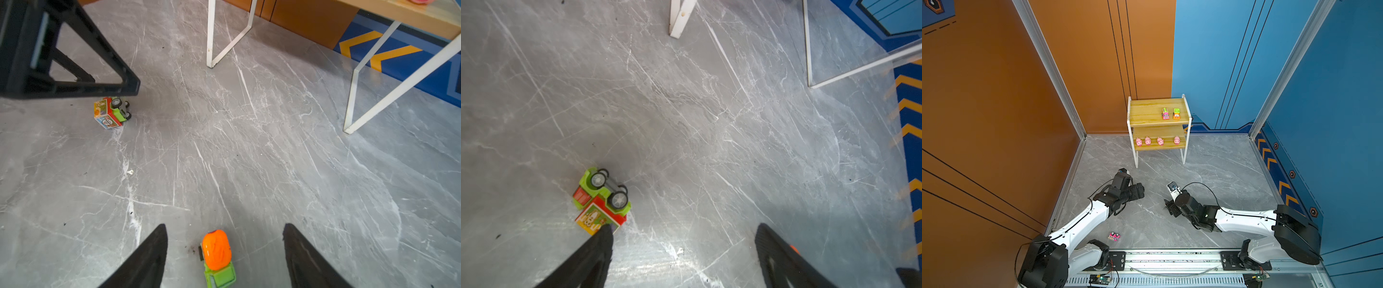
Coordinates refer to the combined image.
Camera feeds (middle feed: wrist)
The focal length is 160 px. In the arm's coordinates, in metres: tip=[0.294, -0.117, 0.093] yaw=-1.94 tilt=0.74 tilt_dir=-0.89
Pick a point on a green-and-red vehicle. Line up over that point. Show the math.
Green-and-red vehicle: at (602, 199)
Where the gripper would land: (651, 206)
Error right in the image ≈ -0.046 m
Error up in the image ≈ 0.013 m
Image right, in the arm's axes = (cos(yaw), sin(yaw)) = (cos(-1.94), sin(-1.94)) = (-0.361, -0.933)
Image up, in the arm's axes = (-sin(yaw), cos(yaw)) = (0.933, -0.361)
Move = error right × image right + error up × image up = -0.046 × (-0.361, -0.933) + 0.013 × (0.933, -0.361) = (0.029, 0.038) m
New position = tip + move = (0.294, -0.117) + (0.029, 0.038) = (0.323, -0.079) m
Distance to move = √(0.029² + 0.038²) = 0.048 m
Lined up before moving (within 0.02 m)? 0.048 ≥ 0.02, so no
